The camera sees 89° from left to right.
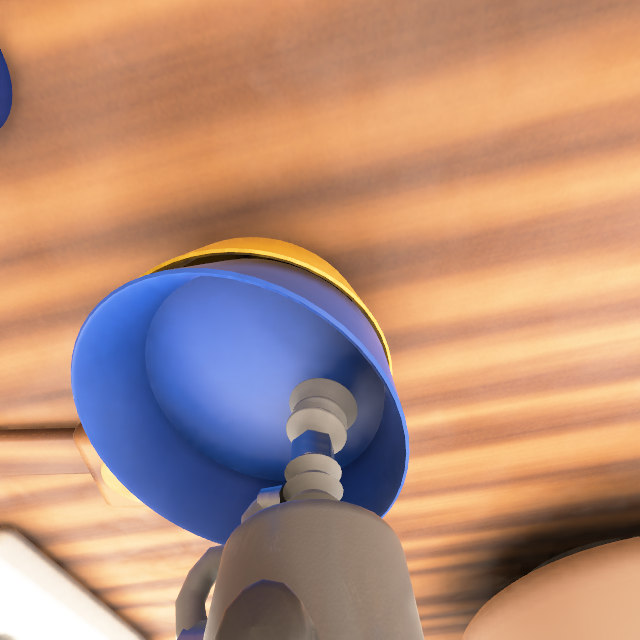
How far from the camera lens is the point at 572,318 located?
0.159 meters

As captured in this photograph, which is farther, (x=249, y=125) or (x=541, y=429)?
(x=541, y=429)

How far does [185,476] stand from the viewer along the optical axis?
0.424ft

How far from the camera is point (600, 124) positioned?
120 millimetres

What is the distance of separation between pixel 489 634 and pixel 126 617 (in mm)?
307

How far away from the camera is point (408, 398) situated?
180 millimetres

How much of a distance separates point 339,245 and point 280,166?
0.038 m

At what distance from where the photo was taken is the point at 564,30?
0.350 feet

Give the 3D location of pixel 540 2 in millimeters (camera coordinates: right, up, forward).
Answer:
(70, 101, 103)

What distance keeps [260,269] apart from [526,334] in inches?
5.63

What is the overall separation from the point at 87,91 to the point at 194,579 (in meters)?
0.150

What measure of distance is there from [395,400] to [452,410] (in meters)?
0.124

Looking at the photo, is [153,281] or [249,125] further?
[249,125]

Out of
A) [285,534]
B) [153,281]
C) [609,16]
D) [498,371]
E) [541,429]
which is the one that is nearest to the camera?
[285,534]

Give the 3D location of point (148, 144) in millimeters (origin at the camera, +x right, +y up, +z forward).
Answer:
(-63, 64, 119)

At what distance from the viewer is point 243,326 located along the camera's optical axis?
0.360ft

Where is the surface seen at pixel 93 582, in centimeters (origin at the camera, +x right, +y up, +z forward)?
(-18.5, -21.5, 26.6)

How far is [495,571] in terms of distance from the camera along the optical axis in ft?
0.899

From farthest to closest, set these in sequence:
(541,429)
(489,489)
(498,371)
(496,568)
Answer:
(496,568), (489,489), (541,429), (498,371)

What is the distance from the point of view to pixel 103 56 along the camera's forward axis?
107 mm

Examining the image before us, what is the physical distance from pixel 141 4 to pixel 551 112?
0.466ft

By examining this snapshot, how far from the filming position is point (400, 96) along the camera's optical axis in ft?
0.374

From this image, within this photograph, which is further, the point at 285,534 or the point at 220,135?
the point at 220,135
